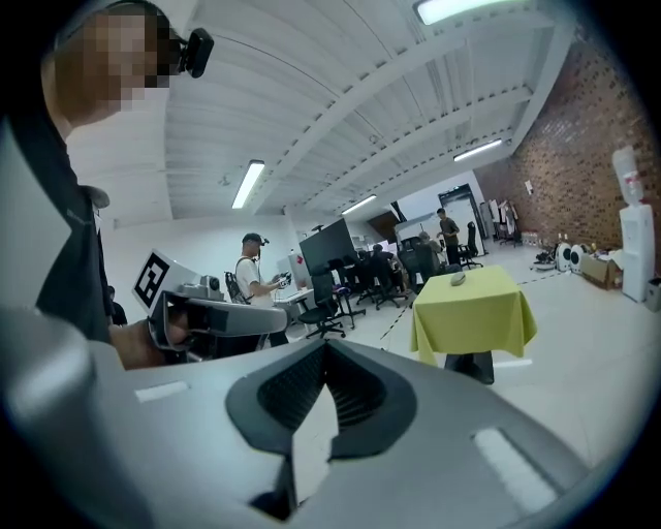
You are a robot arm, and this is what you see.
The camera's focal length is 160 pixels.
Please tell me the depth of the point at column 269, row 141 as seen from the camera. ~170.4 cm.
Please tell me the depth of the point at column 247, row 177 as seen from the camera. ~171.4 cm.
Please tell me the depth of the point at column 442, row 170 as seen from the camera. ~332.7 cm.
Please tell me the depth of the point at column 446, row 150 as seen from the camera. ~275.6 cm.
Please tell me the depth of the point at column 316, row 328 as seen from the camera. ~261.0 cm.
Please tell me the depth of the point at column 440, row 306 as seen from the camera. ~74.5 cm.
